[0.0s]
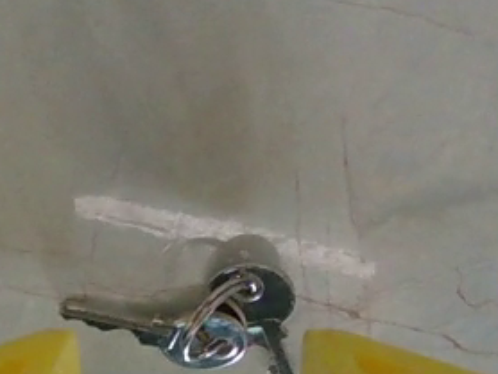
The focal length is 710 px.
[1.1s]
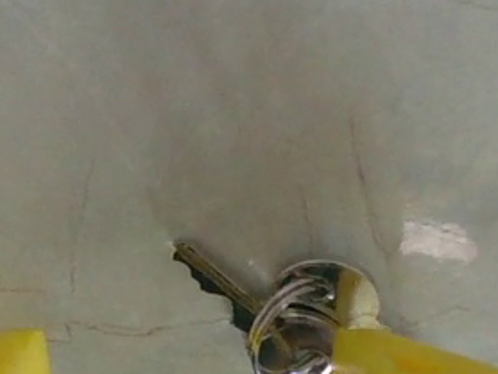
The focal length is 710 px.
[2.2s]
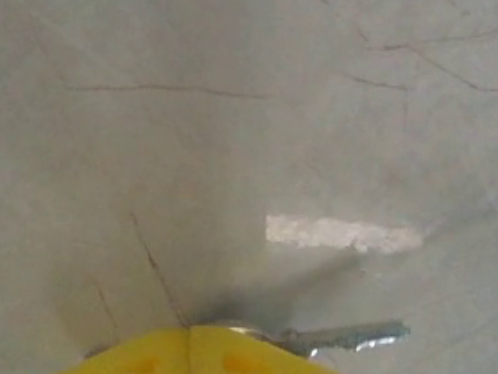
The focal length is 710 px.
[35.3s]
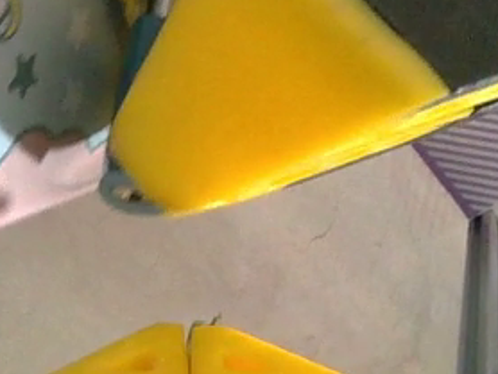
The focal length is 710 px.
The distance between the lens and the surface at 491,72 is 8.1 centimetres.
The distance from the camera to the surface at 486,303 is 53.5 centimetres.
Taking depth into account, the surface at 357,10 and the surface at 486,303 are 49.3 centimetres apart.
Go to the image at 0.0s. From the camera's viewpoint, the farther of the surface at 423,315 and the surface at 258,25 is the surface at 423,315.
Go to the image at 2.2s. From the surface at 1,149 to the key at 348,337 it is 5.7 centimetres.
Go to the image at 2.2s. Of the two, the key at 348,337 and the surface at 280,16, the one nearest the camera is the surface at 280,16.
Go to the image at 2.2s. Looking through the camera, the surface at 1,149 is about 8.2 centimetres away.
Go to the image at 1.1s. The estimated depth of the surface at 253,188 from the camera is 9.2 centimetres.
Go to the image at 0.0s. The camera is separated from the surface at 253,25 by 9.7 centimetres.
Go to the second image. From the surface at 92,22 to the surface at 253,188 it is 3.0 centimetres.
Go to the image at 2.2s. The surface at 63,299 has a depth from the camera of 9.4 centimetres.
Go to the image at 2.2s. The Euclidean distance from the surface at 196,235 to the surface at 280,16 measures 3.1 centimetres.
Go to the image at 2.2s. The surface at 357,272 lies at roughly 10.3 centimetres from the camera.
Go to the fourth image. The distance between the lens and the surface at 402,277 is 44.2 centimetres.
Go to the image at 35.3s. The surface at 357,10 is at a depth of 7.8 centimetres.
